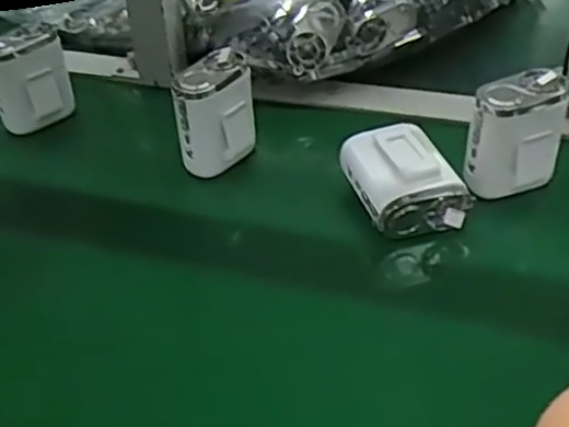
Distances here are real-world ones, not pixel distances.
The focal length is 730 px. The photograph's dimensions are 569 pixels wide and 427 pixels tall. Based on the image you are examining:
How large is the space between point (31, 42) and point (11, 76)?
0.114ft

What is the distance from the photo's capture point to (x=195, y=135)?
569 mm

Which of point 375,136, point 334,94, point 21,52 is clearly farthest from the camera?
point 334,94

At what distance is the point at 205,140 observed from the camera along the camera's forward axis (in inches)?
22.46

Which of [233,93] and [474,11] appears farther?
[474,11]

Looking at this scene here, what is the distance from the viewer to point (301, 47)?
650 mm

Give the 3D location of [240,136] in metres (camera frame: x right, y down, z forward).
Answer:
(-0.036, -0.062, 0.584)

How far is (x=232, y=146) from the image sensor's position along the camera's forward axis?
0.581 meters

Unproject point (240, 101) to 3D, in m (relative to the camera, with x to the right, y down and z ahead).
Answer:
(-0.035, -0.088, 0.574)

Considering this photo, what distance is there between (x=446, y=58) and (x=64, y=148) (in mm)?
389

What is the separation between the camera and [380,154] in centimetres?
53.0

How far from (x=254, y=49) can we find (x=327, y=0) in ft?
0.263

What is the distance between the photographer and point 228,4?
0.671 metres

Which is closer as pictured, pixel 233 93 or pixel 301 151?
pixel 233 93

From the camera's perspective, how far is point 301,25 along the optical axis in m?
0.650

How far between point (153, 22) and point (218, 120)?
0.526 feet

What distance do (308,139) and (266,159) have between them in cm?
4.5

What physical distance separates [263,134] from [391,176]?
22.3cm

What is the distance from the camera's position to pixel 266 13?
65.7 centimetres

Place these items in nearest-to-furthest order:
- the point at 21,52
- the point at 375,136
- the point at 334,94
the point at 375,136 < the point at 21,52 < the point at 334,94

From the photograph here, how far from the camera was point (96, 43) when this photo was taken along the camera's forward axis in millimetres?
777

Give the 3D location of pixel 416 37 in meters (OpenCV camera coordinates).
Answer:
(0.124, -0.165, 0.692)
